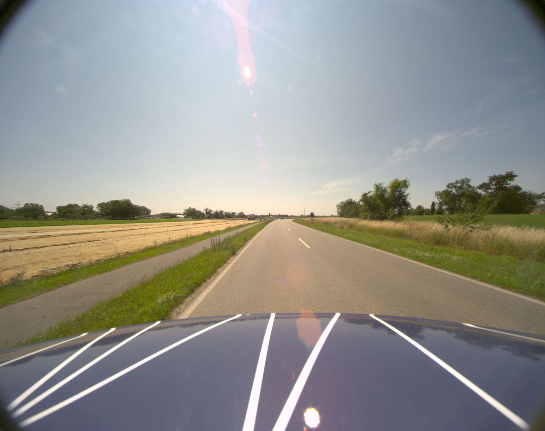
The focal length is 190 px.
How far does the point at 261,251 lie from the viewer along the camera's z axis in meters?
9.15

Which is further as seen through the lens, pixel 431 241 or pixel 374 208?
pixel 374 208

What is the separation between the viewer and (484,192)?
184 ft

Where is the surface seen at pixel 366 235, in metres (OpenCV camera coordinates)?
(7.79, 1.47, 16.09)

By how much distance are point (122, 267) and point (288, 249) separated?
720cm

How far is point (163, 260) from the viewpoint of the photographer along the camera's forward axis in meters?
9.41

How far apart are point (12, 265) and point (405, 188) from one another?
104 feet

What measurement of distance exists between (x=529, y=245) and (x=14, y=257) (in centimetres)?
2432

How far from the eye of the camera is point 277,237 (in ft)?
46.9

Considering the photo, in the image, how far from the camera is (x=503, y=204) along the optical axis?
5070cm

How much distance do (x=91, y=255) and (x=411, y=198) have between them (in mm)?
28931

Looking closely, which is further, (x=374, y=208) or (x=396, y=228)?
(x=374, y=208)

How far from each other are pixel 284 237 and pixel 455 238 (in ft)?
31.6

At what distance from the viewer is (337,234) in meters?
16.2

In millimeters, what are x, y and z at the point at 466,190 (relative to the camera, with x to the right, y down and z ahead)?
(69979, -9792, 69305)

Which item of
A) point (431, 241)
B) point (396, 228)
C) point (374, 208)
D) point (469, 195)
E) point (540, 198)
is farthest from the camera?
point (469, 195)

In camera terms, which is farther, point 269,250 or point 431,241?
point 431,241

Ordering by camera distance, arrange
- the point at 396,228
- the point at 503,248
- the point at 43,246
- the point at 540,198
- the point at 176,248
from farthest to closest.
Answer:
1. the point at 540,198
2. the point at 43,246
3. the point at 396,228
4. the point at 176,248
5. the point at 503,248

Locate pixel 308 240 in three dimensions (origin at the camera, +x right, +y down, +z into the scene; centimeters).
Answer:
(238, 152, 1310)

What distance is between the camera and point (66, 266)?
877 centimetres

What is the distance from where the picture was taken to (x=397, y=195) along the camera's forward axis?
74.4ft

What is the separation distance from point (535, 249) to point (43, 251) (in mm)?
25196

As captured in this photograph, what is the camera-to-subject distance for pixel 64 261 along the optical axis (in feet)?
33.2
